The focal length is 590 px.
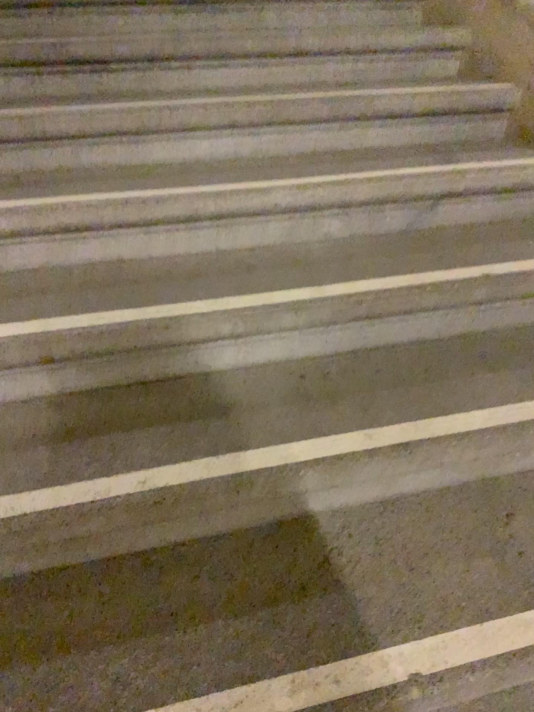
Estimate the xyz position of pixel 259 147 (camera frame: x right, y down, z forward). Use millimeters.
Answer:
(-19, -545, 1604)

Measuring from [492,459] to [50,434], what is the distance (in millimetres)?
831

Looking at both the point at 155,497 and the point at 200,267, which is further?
the point at 200,267

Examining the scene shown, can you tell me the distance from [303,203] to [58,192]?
1.93 ft

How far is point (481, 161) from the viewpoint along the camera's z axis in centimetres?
159

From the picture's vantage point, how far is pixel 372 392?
3.86 feet

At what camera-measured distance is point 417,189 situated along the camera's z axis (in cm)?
151

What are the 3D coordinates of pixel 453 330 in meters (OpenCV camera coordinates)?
(0.43, -0.04, 1.35)

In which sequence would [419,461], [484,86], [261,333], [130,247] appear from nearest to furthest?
[419,461] < [261,333] < [130,247] < [484,86]

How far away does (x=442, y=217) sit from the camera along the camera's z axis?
5.01 feet

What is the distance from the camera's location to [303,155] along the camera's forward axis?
162 centimetres

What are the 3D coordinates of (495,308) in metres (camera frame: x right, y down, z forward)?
(0.53, -0.09, 1.37)

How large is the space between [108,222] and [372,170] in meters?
0.70

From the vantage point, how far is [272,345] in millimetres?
1294

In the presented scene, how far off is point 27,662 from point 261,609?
353 mm

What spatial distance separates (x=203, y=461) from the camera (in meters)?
1.00

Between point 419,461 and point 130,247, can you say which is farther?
point 130,247

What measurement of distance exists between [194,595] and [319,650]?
0.22 m

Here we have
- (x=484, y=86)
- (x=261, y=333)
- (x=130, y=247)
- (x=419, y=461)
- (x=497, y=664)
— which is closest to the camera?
(x=497, y=664)

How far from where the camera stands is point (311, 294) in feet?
3.99

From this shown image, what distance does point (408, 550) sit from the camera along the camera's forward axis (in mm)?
1027

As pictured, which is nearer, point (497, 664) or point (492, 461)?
point (497, 664)

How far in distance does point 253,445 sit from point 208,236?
2.01 ft
